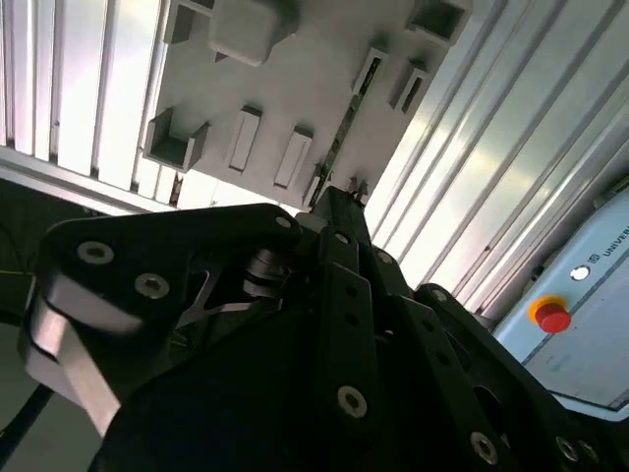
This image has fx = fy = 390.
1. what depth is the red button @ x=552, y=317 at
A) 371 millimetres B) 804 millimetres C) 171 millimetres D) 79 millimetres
A
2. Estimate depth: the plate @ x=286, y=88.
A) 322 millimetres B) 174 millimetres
A
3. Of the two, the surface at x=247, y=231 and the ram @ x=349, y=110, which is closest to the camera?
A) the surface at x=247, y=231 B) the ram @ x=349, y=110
A
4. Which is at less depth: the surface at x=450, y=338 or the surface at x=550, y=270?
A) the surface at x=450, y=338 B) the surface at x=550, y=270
A
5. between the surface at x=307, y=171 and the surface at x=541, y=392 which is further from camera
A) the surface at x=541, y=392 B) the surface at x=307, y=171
B
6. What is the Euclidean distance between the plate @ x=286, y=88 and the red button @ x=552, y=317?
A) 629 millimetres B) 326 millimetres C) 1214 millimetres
B
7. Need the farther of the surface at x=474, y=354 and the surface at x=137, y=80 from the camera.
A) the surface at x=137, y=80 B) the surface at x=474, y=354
A
